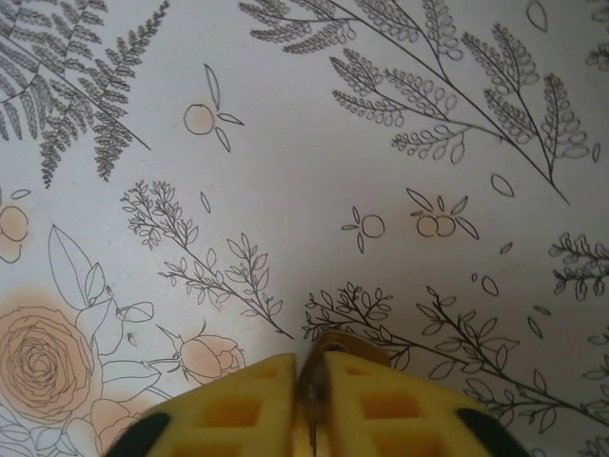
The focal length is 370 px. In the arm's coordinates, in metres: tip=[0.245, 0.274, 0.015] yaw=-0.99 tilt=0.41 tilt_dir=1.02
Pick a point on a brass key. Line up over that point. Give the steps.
Brass key: pixel (333, 344)
Spot straight below the gripper: (313, 365)
Gap right in the image ≈ 0.005 m
Gap up in the image ≈ 0.006 m
Image right, in the arm's axes = (cos(yaw), sin(yaw)) = (cos(-0.99), sin(-0.99)) = (0.549, -0.836)
Image up, in the arm's axes = (-sin(yaw), cos(yaw)) = (0.836, 0.549)
Move = gap right × image right + gap up × image up = 0.005 × (0.549, -0.836) + 0.006 × (0.836, 0.549) = (0.008, -0.001) m
Target = tip + move = (0.245, 0.274) + (0.008, -0.001) = (0.253, 0.273) m
Length of the move = √(0.008² + (-0.001)²) = 0.008 m
Lined up before the move (within 0.02 m)? 0.008 < 0.02, so yes
